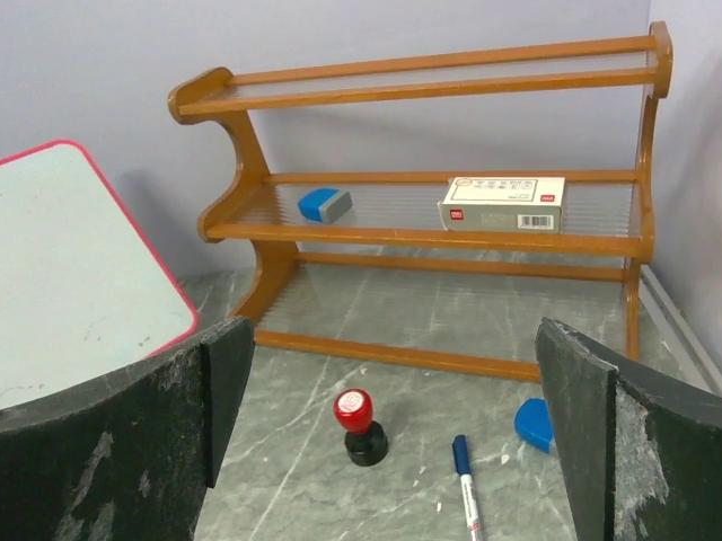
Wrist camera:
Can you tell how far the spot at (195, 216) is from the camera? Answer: approx. 0.777 m
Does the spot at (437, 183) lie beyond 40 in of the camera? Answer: nope
